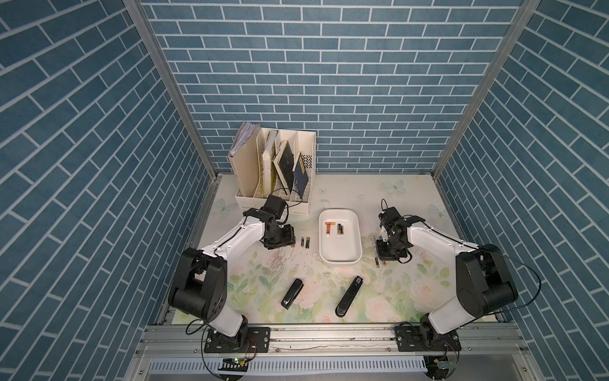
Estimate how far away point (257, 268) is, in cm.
90.7
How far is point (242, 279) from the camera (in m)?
0.881
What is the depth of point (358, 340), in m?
0.767
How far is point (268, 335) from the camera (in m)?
0.756
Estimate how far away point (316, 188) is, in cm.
118.1
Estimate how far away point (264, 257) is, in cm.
93.9
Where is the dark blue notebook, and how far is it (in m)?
(299, 176), 1.035 m
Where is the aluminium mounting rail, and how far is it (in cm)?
(303, 342), 76.4 cm
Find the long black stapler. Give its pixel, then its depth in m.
(344, 302), 0.788 m
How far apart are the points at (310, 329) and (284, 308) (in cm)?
11.3
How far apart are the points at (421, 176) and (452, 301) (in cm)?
82.7
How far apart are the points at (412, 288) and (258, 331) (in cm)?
56.3
